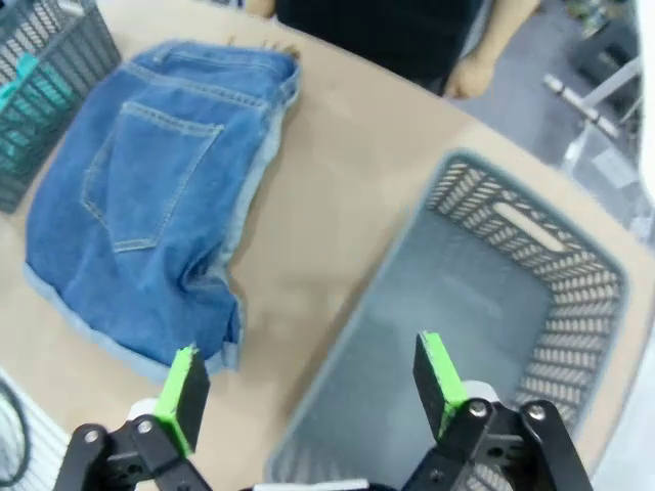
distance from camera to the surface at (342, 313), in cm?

About 37.4 cm from the camera.

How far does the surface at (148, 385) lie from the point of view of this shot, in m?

Approximately 0.350 m.

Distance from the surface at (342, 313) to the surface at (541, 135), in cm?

About 156.5 cm.

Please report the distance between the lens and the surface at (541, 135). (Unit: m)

Somewhere near 1.444 m.

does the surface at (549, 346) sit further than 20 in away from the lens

No

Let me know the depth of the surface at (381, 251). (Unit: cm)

About 38.8 cm.

